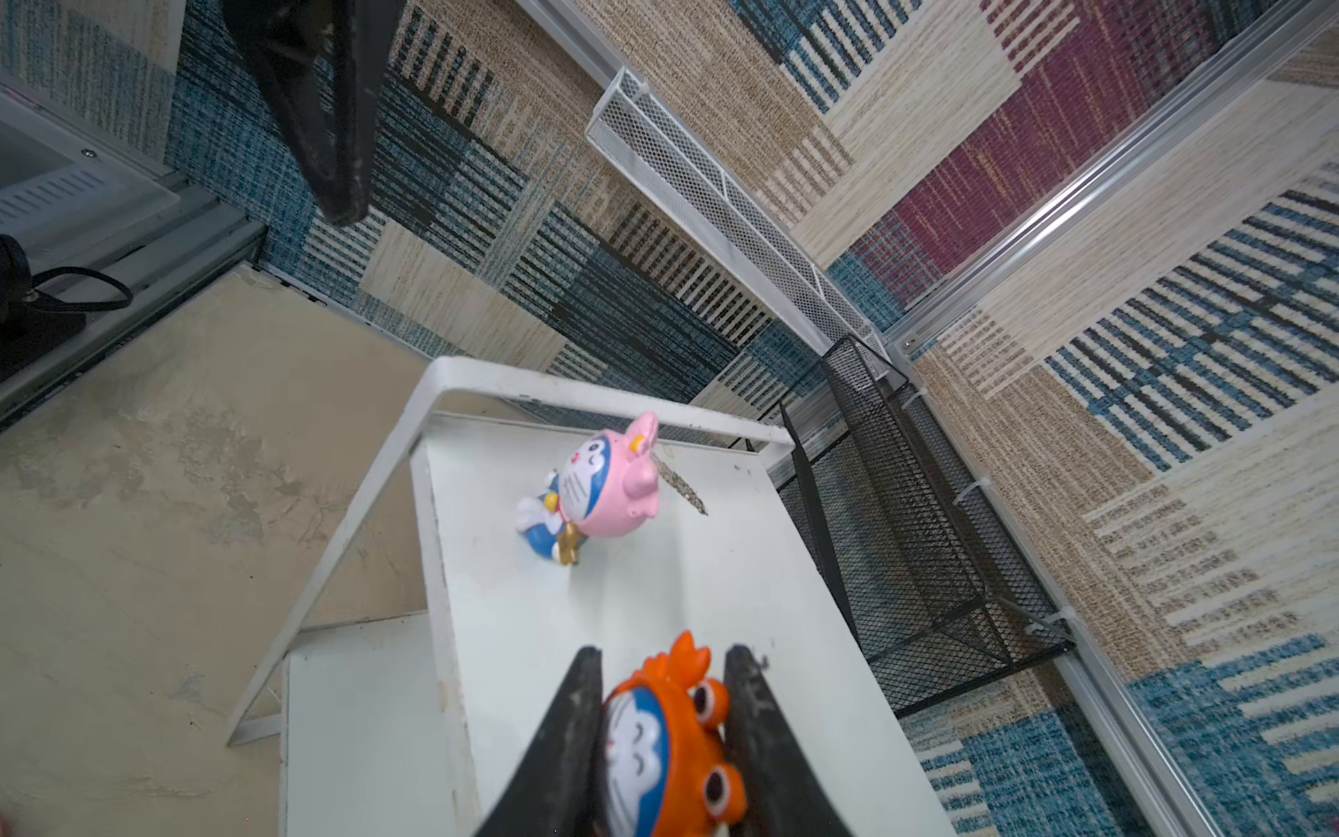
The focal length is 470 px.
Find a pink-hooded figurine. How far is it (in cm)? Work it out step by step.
Position in the image: (602, 498)
Endpoints: (573, 453), (626, 533)
Apparent size = √((626 − 573)² + (533 − 453)²) = 96 px
Real size ≈ 2.5 cm
Depth = focal length × real size ÷ apparent size = 470 × 2.5 ÷ 96 = 12.2 cm
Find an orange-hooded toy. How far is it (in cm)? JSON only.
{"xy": [671, 789], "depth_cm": 7.8}
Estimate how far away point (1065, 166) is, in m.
0.55
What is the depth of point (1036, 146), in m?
0.54
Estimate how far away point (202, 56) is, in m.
0.47
